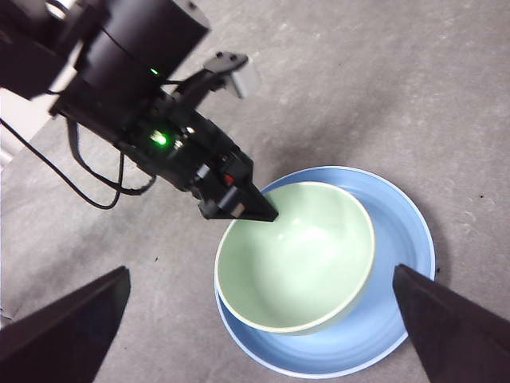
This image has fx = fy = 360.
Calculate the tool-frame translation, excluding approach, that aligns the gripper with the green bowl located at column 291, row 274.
It's 2.7 cm right and 12.1 cm down.

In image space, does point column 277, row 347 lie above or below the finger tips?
In the image, point column 277, row 347 is below the finger tips.

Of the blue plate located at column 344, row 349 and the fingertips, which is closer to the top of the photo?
The fingertips are nearer the top of the photo than the blue plate located at column 344, row 349.

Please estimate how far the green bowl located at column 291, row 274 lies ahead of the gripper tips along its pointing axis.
The green bowl is 17.8 cm ahead.

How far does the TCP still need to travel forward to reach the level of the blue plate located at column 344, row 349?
12.1 cm.

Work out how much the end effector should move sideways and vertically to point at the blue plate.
Translate 6.7 cm right and 15.3 cm down.

